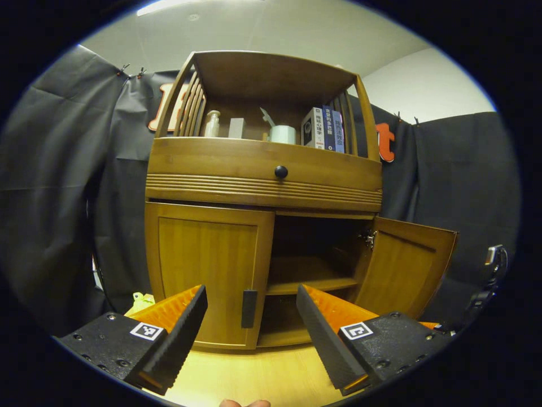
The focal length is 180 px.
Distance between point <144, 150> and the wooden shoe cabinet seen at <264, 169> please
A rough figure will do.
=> 604 millimeters
